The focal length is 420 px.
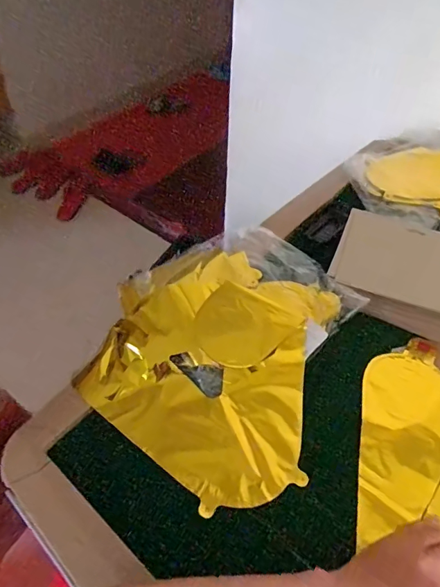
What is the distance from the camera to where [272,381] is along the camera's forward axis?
528 mm

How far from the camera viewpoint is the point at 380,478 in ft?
1.53

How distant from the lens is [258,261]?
0.63 m

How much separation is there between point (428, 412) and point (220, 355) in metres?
0.26

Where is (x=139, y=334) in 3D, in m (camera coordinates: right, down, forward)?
(-0.103, 0.052, 0.540)

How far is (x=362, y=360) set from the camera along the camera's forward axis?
55.3 centimetres

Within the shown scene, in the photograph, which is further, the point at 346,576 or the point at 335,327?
the point at 335,327

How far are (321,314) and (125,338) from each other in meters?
0.26

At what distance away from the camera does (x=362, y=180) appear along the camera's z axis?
77.4cm

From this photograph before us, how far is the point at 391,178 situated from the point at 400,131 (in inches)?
8.59

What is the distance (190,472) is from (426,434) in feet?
0.90

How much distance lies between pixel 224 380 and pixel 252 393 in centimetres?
3.8

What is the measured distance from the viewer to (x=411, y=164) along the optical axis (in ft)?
2.64

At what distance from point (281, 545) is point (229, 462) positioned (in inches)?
3.72

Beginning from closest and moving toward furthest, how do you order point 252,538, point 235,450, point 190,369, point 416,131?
point 252,538 → point 235,450 → point 190,369 → point 416,131

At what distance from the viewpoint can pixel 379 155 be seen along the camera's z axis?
0.83 m

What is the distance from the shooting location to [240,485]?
1.484ft

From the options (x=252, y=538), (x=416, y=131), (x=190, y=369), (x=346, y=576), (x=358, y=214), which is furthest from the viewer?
(x=416, y=131)

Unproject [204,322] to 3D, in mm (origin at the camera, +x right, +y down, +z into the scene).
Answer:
(-20, 38, 548)

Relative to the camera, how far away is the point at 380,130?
949 millimetres

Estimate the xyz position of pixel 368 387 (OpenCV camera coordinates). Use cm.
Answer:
(18.4, 11.7, 52.6)

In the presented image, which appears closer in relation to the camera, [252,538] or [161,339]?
[252,538]

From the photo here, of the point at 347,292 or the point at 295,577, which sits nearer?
the point at 295,577
